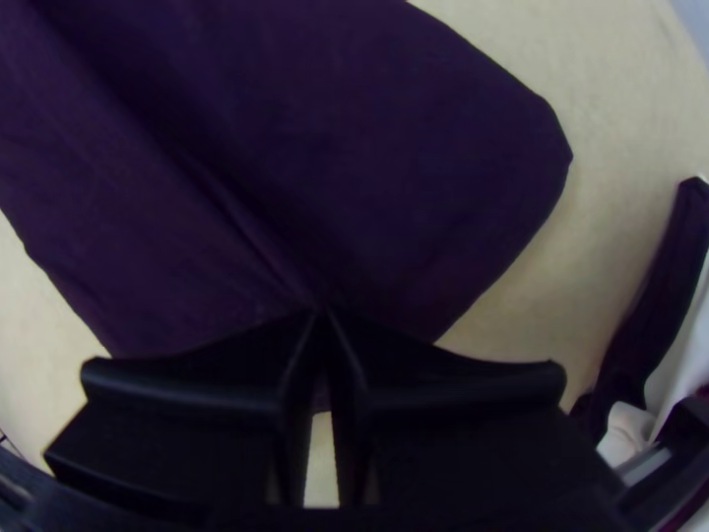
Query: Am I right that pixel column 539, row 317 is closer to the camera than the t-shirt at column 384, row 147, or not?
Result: No
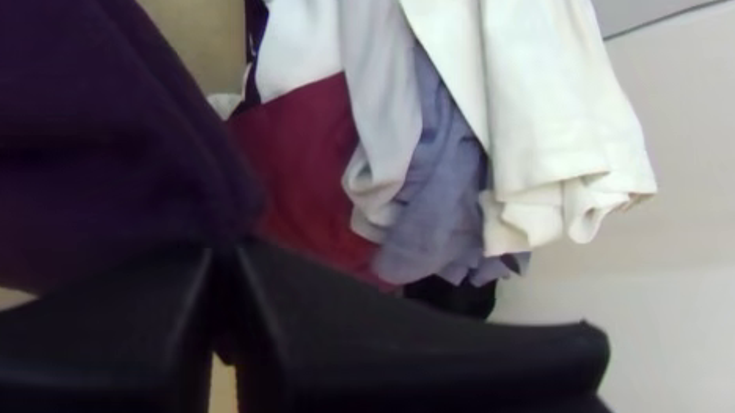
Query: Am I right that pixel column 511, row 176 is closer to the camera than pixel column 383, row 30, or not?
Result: Yes
